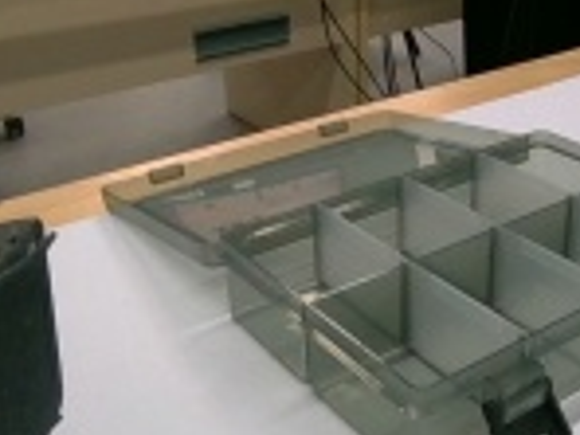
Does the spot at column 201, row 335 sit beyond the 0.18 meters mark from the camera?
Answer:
Yes
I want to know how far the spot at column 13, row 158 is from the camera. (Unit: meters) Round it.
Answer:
2.08 meters
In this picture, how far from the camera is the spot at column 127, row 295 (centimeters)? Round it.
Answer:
39 centimeters
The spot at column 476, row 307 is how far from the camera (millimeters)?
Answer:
297 millimeters
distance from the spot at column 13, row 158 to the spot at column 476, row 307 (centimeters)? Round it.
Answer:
192 centimeters
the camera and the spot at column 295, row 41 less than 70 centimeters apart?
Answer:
No
